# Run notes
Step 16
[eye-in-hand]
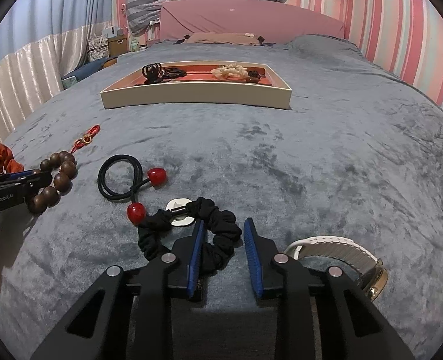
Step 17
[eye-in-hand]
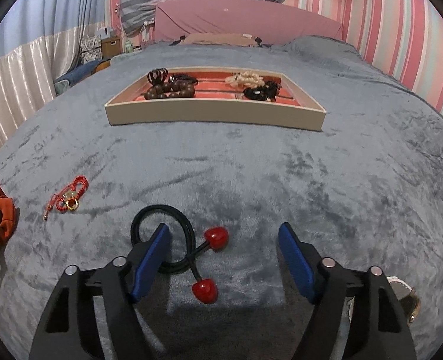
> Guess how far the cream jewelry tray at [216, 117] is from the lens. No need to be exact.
About 236 mm.
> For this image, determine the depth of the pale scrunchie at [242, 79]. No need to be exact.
About 336 mm.
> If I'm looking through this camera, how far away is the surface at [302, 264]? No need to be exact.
About 74 mm.
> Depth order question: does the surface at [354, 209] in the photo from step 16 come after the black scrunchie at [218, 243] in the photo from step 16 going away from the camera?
Yes.
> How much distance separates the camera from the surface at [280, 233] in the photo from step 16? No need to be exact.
About 125 mm.
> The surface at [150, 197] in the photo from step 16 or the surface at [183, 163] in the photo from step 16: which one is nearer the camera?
The surface at [150, 197] in the photo from step 16.
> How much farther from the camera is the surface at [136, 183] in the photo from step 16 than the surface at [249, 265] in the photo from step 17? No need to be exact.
32 mm.
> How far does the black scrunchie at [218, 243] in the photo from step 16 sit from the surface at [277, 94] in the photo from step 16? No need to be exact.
About 240 mm.
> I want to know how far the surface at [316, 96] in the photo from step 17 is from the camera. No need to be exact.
About 387 mm.
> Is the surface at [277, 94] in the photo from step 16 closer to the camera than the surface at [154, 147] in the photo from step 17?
No.
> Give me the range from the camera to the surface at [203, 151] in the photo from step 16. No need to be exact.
About 182 mm.
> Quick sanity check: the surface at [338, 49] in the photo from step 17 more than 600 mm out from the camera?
Yes.
